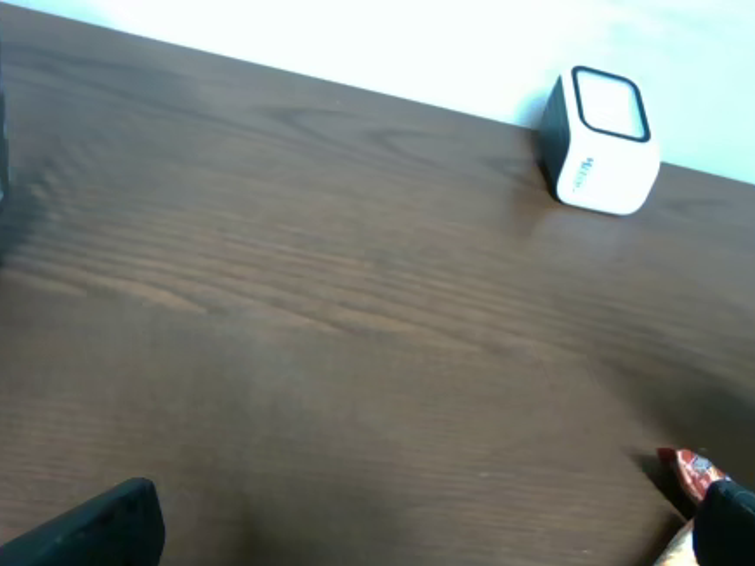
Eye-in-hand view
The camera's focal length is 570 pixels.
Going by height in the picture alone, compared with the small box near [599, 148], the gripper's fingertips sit lower.
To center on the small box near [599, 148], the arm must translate right.
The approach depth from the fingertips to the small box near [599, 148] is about 42 cm.
